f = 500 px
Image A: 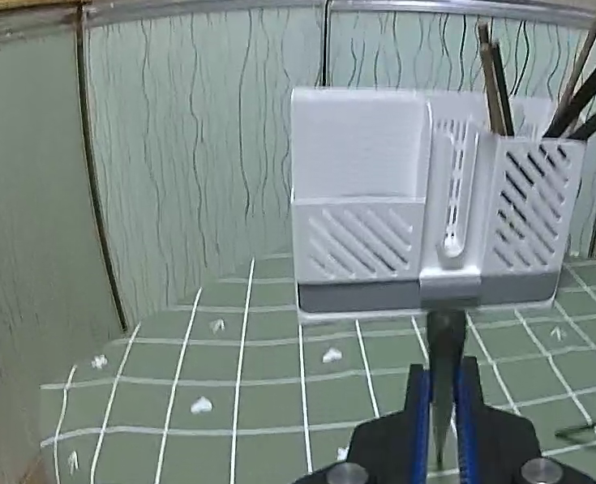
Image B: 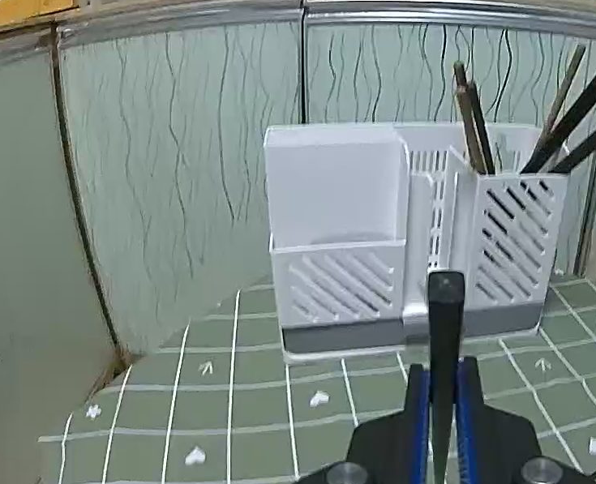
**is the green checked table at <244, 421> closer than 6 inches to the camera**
No.

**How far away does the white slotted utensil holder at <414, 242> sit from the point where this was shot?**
15.1 inches.

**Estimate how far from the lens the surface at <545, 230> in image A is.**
15.2 inches.

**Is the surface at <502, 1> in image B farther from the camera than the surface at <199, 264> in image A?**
No.

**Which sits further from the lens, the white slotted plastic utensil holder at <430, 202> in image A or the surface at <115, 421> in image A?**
The white slotted plastic utensil holder at <430, 202> in image A.

